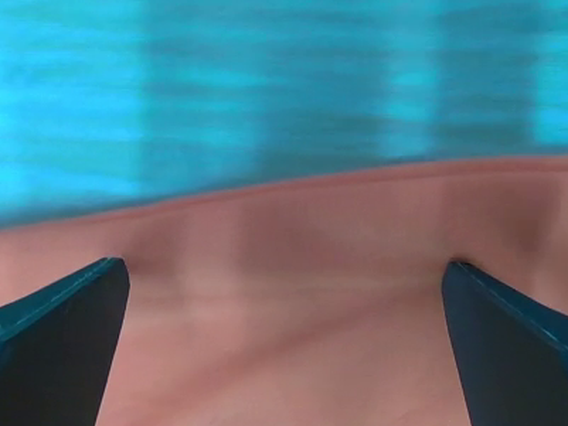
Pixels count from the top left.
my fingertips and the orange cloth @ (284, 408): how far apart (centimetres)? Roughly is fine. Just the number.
5

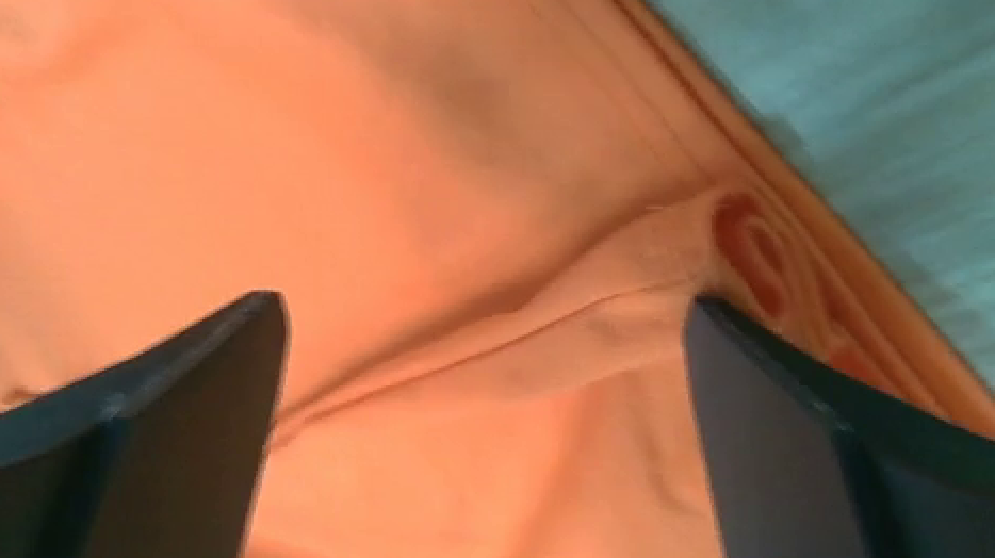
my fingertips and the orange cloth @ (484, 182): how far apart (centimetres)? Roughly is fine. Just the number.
5

